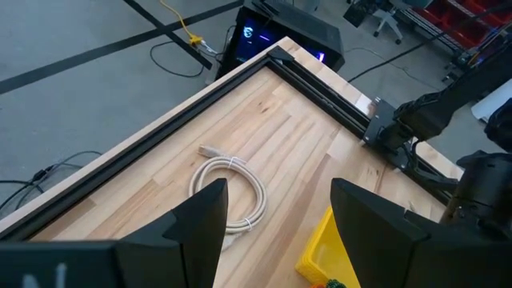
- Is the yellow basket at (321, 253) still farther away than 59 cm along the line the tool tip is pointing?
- no
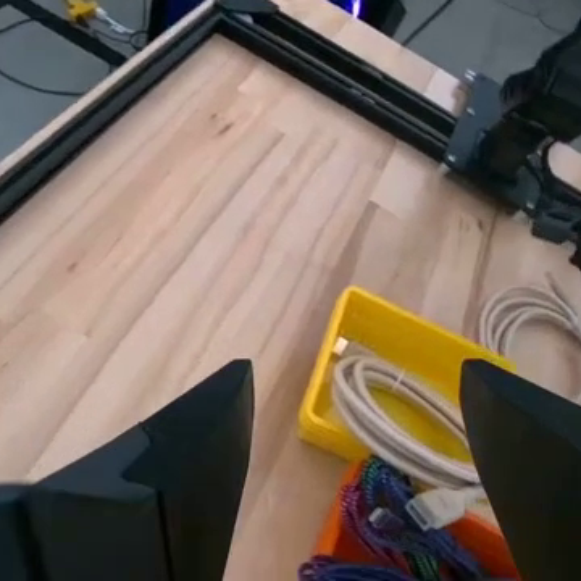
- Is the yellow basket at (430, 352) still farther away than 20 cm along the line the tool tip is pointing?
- yes
